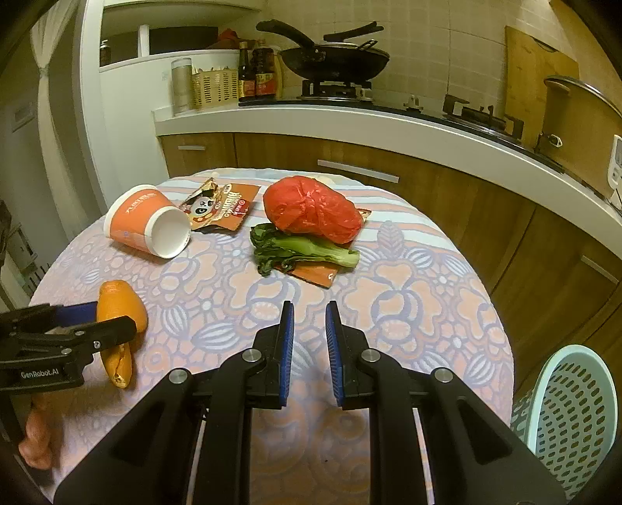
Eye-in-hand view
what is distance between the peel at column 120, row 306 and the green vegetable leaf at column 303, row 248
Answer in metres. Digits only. 0.161
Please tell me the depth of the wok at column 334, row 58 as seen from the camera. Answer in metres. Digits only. 0.431
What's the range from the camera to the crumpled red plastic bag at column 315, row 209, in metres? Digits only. 0.182
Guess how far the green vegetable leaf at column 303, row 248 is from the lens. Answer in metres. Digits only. 0.198
